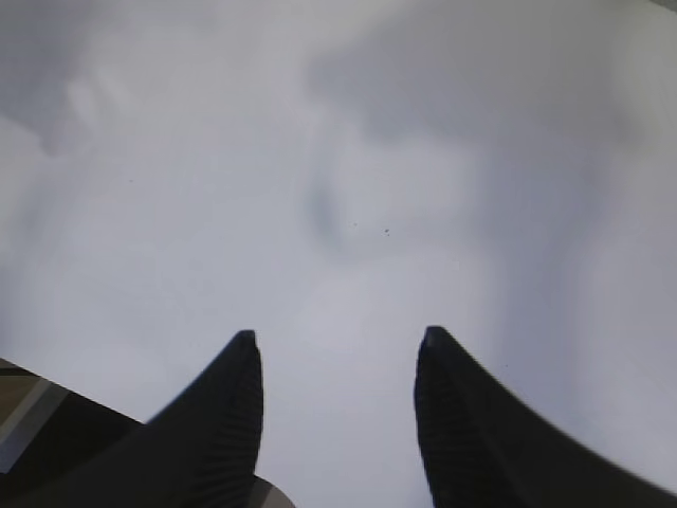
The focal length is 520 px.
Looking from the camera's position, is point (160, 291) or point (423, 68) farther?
point (160, 291)

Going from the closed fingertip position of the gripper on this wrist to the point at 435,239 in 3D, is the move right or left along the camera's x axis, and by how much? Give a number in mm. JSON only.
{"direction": "right", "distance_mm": 57}

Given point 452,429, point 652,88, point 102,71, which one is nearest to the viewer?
point 452,429

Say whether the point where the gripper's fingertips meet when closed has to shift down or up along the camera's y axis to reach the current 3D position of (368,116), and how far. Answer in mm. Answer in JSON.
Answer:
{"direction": "up", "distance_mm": 93}

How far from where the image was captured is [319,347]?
323 mm

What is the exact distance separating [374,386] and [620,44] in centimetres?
23.9

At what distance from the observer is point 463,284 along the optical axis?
0.31 meters

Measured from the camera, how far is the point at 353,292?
1.037 ft

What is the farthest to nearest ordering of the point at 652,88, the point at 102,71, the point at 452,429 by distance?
1. the point at 102,71
2. the point at 652,88
3. the point at 452,429

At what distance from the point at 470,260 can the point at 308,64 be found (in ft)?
0.49

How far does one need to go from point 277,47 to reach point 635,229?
228 millimetres

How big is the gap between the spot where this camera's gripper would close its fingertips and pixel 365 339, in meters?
0.20

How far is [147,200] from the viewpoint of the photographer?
323 millimetres

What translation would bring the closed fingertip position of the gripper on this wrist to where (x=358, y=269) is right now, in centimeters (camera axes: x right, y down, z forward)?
(1.2, -0.4, 19.3)

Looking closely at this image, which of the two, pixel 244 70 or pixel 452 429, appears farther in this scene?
pixel 244 70

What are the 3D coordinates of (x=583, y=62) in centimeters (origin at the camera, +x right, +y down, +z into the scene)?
(13.3, -9.3, 28.6)

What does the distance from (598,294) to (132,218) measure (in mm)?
282

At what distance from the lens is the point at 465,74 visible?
0.962 feet

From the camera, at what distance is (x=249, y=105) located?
1.013 ft

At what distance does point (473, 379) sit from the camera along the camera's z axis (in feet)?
0.30

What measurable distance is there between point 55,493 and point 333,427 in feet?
0.93

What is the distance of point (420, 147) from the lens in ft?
0.99

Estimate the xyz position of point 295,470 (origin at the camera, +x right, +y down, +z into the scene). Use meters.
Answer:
(-0.029, 0.152, 0.335)

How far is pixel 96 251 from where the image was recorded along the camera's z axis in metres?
0.33

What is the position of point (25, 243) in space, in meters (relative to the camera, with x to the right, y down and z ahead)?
(-0.202, 0.006, 0.336)

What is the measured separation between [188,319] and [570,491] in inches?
11.69
